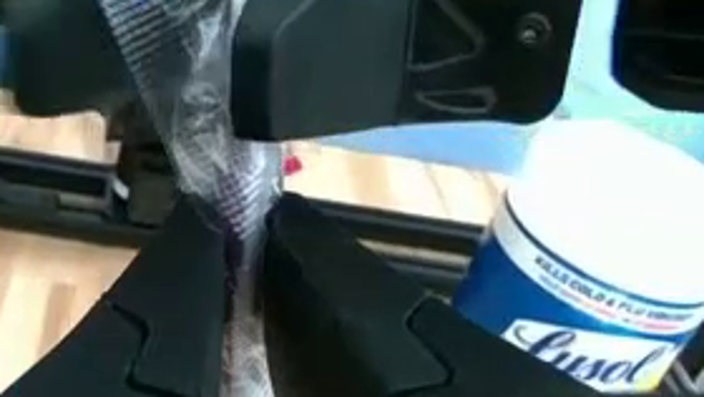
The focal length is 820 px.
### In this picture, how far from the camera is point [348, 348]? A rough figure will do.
The range from the camera to point [348, 348] is 7 centimetres.

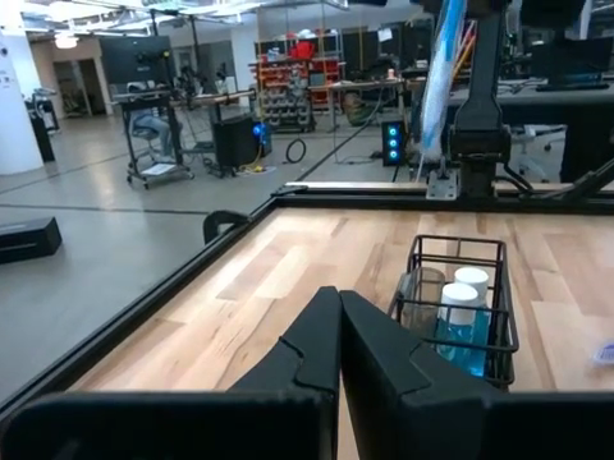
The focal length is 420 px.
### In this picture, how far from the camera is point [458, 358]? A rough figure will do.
The range from the camera to point [458, 358] is 30 centimetres.

